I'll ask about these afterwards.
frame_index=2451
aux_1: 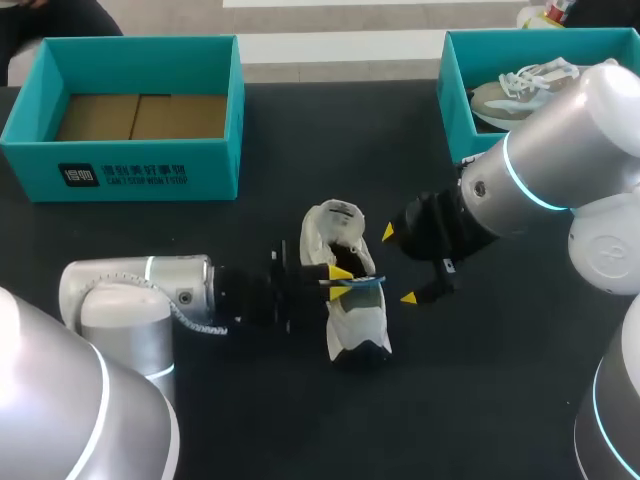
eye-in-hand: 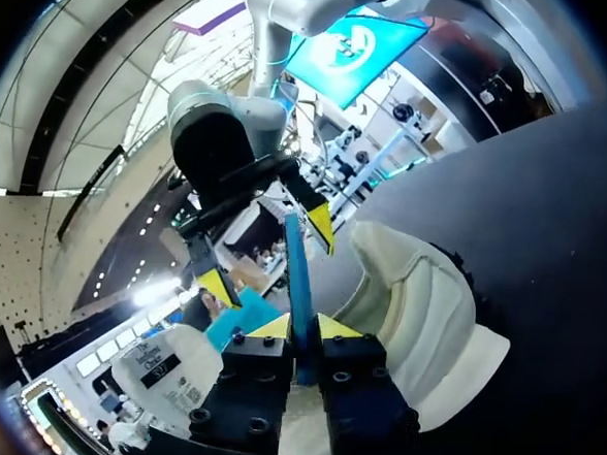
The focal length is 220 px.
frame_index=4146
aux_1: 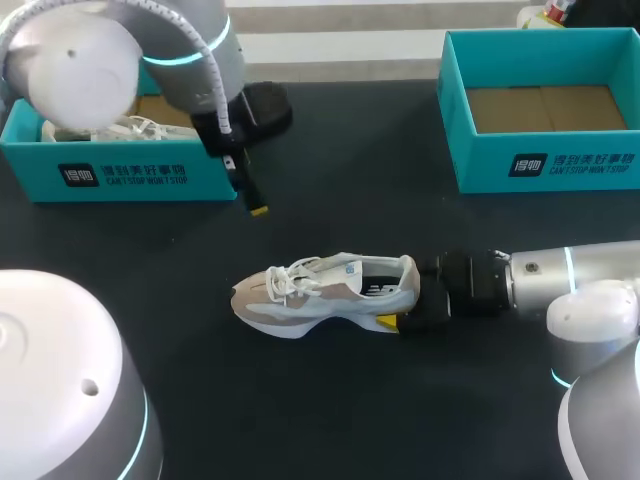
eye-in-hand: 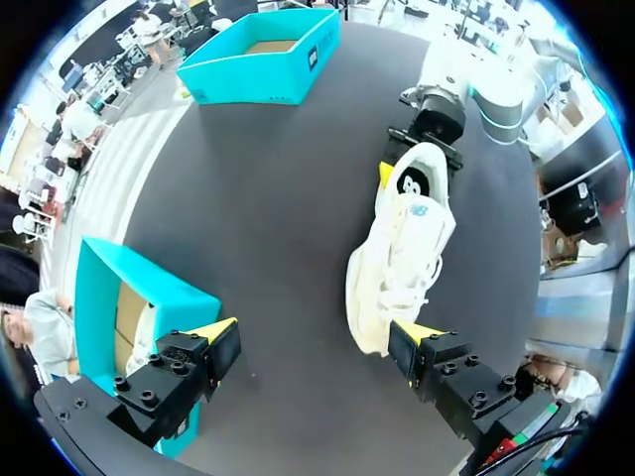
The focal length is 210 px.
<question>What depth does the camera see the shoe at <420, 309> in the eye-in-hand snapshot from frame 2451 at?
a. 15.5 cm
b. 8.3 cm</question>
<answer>b</answer>
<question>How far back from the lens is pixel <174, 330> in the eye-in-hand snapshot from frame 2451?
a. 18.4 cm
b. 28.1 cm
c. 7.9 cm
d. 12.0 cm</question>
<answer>d</answer>
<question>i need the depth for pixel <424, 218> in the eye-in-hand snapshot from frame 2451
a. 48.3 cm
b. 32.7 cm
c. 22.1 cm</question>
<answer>b</answer>
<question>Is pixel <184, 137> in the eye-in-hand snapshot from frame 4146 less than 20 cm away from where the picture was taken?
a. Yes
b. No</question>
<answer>b</answer>
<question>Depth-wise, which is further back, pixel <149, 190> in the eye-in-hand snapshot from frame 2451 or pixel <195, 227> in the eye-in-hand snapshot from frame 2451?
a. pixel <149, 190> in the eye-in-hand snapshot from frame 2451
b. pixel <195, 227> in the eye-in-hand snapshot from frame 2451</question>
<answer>a</answer>
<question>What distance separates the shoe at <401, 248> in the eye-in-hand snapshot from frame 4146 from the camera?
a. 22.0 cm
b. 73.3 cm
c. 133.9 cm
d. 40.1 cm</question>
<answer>a</answer>
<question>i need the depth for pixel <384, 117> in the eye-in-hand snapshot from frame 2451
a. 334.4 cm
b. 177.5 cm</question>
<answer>a</answer>
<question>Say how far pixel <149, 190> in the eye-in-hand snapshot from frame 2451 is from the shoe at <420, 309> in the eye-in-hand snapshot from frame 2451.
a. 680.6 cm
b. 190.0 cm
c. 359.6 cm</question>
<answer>a</answer>
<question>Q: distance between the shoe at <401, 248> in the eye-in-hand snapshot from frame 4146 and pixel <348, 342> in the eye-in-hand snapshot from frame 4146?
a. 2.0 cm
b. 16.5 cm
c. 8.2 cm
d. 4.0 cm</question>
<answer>b</answer>
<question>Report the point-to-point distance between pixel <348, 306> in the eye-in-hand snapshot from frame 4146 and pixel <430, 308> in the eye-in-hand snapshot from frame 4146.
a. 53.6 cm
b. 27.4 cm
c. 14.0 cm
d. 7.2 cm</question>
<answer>c</answer>
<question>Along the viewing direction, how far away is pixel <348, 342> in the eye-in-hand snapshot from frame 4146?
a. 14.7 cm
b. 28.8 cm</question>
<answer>b</answer>
